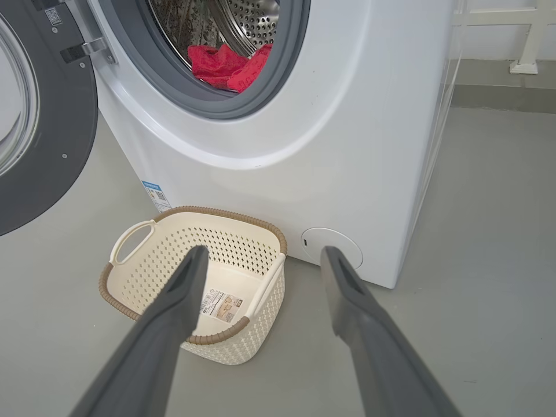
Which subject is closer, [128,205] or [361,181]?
[361,181]

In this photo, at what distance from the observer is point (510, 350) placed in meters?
0.39

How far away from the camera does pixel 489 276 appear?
47.1 centimetres

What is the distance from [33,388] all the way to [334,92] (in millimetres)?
639

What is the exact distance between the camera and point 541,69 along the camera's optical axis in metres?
0.80

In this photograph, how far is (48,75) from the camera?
0.37 metres

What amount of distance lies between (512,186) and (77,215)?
1085mm

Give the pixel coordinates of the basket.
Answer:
[139,231]

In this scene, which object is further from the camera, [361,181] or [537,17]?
[537,17]

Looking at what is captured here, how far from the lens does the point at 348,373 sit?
0.39 metres

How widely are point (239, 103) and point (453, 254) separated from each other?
1.433 ft

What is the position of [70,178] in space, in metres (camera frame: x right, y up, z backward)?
(-0.344, 0.050, -0.440)

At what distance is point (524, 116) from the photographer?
771mm

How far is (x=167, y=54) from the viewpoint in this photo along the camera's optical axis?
44.5 centimetres

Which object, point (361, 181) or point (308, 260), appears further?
point (308, 260)

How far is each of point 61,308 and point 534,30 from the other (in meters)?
1.30

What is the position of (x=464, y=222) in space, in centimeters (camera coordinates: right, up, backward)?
(34.9, -2.6, -55.8)

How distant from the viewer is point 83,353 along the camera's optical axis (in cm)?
46.4
